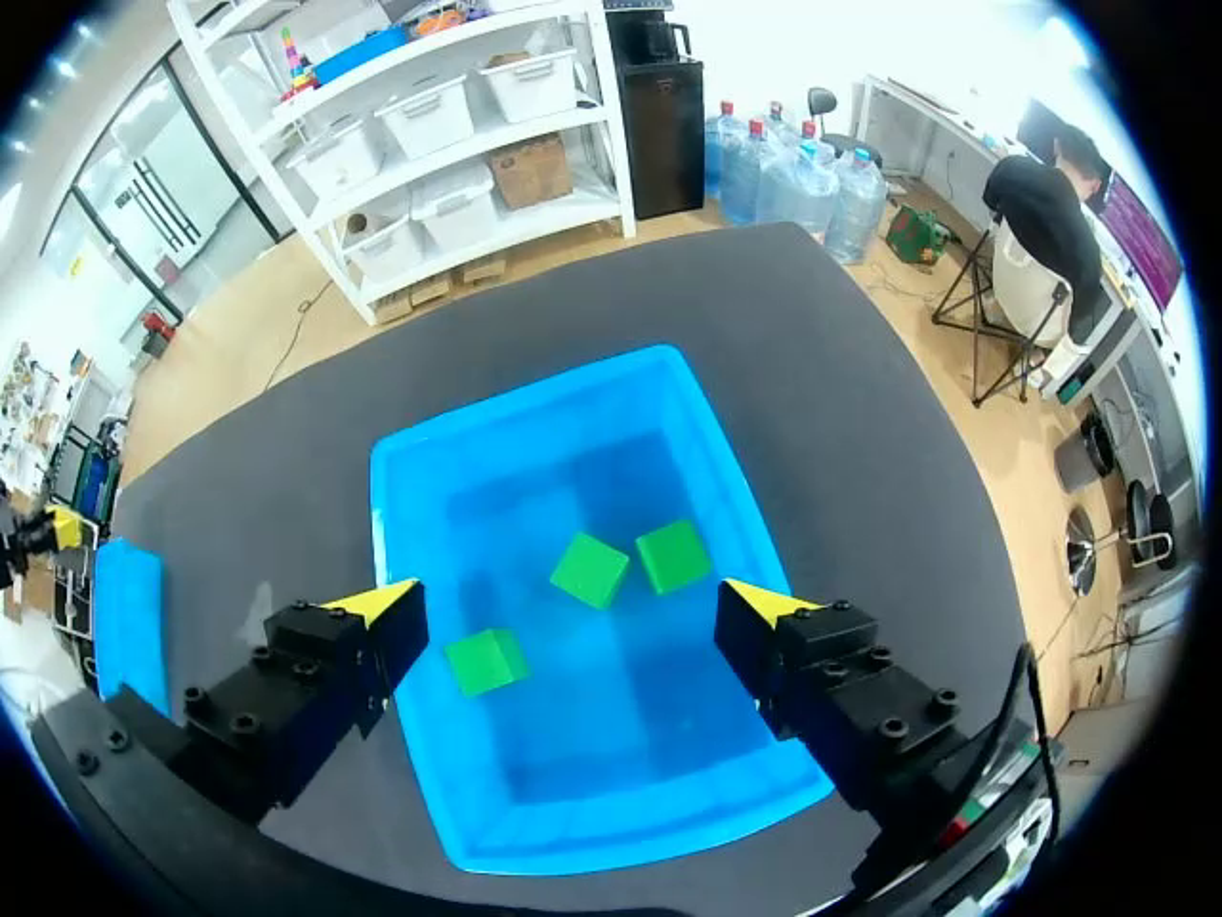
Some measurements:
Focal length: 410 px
Q1. Depth estimate for the green cube at [592, 568], please. [meters]
A1. 0.190 metres

Q2. How wide must the gripper open to fit around the green cube at [592, 568] in meters?
A2. 0.032 metres

